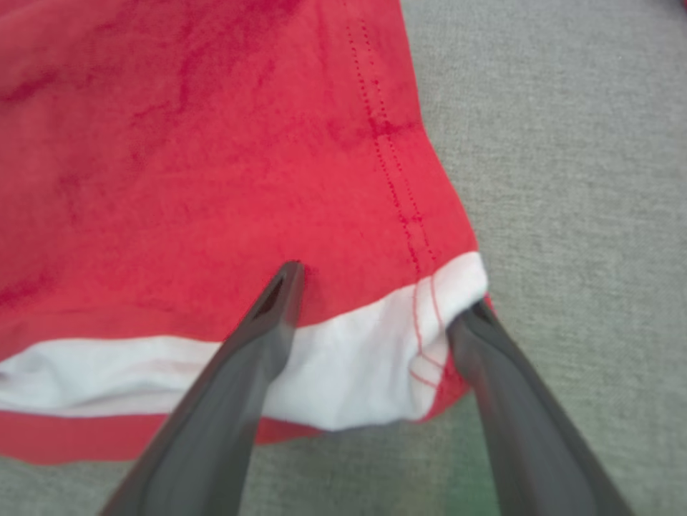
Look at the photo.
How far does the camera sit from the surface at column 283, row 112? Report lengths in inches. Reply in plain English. Seen from the camera, the surface at column 283, row 112 lies at a depth of 4.8 inches.
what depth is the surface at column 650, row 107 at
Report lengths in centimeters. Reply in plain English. Looking through the camera, the surface at column 650, row 107 is about 12.1 centimeters away.
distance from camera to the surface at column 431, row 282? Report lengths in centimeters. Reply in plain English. The surface at column 431, row 282 is at a depth of 9.6 centimeters.
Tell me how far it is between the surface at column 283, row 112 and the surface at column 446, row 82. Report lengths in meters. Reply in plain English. From the surface at column 283, row 112 to the surface at column 446, row 82 it is 0.066 meters.
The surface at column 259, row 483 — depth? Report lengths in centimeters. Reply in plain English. In camera coordinates, the surface at column 259, row 483 has a depth of 9.0 centimeters.
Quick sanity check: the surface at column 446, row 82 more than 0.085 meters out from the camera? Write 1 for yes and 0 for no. 1
